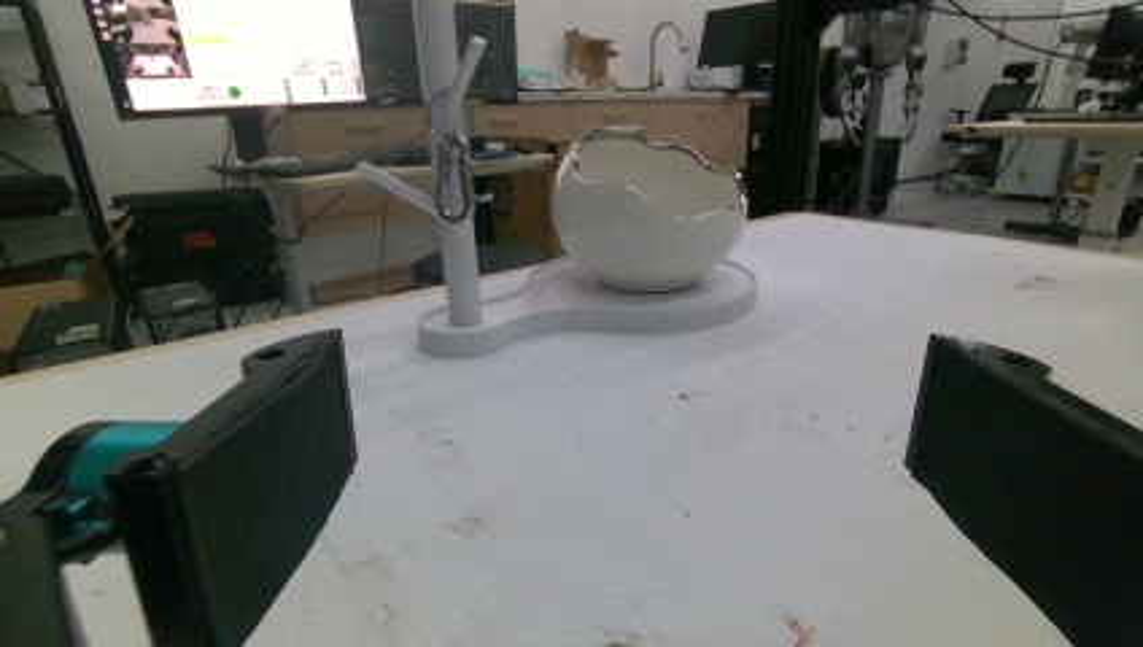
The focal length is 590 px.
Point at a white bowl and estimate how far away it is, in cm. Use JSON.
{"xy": [648, 206], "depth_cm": 35.5}
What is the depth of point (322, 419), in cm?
8.1
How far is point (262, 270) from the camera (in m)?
2.41
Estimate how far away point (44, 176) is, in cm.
220.9
